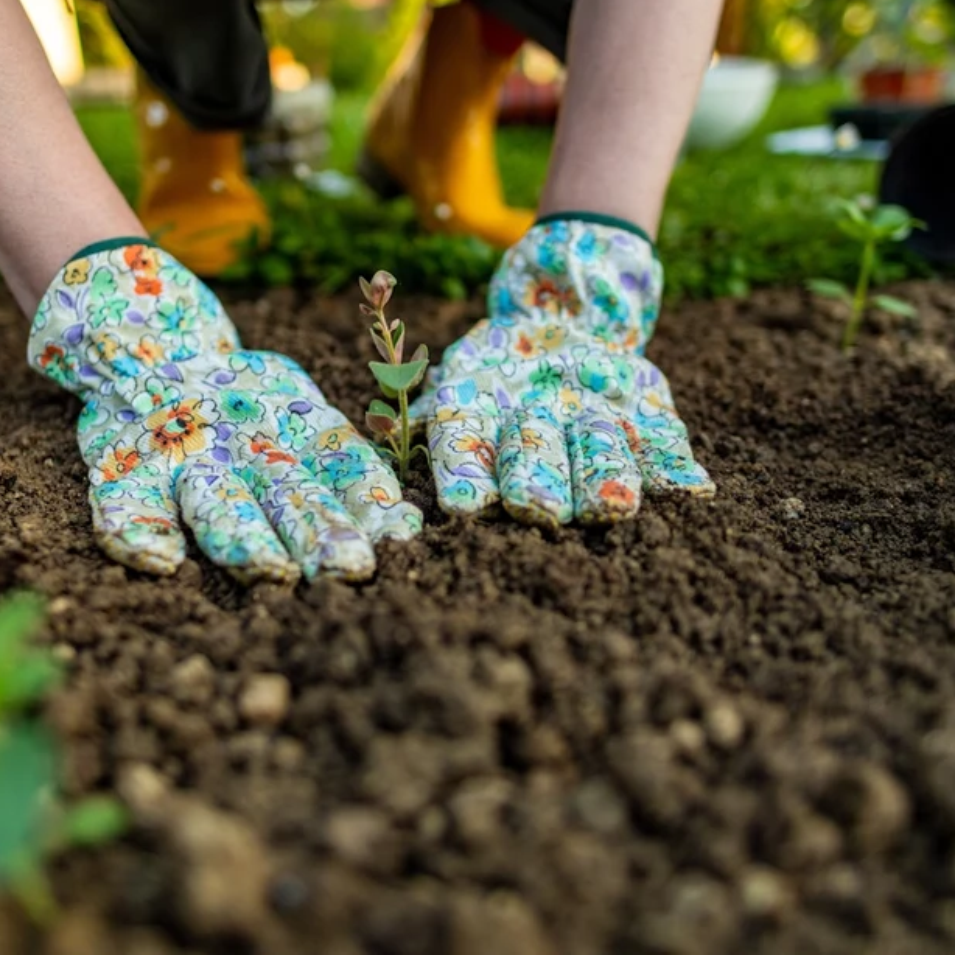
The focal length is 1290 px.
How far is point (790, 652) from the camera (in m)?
0.466
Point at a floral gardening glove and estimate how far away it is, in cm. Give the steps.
Location: (206, 431)
Endpoints: (50, 288), (370, 574)
Size in the image = √((370 - 50)² + (574 - 288)²) = 429 px
Physical size ≈ 19.1 cm
Depth = focal length · physical size / size in the image = 1290 · 19.1 / 429 = 57.4 cm
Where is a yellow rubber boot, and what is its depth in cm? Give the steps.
Location: (445, 131)
Endpoints: (437, 10), (451, 232)
Size in the image = √((451 - 437)² + (232 - 10)²) = 222 px
Physical size ≈ 16.8 cm
Depth = focal length · physical size / size in the image = 1290 · 16.8 / 222 = 97.6 cm
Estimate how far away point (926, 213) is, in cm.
90.9
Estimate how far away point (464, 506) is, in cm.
52.7
